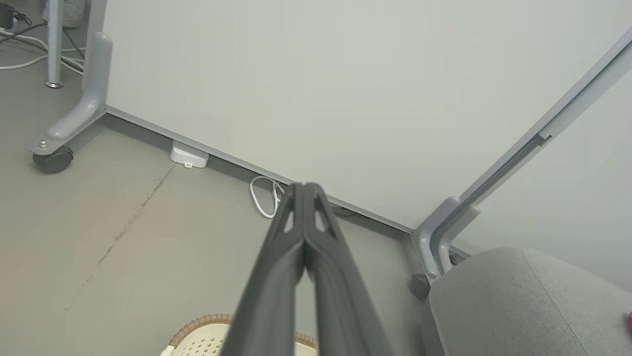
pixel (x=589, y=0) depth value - 566 millimeters
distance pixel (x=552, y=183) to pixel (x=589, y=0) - 470 millimeters
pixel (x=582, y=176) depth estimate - 818 millimeters
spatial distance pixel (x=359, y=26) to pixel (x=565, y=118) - 557 millimeters
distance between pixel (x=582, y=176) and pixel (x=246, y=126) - 916 millimeters
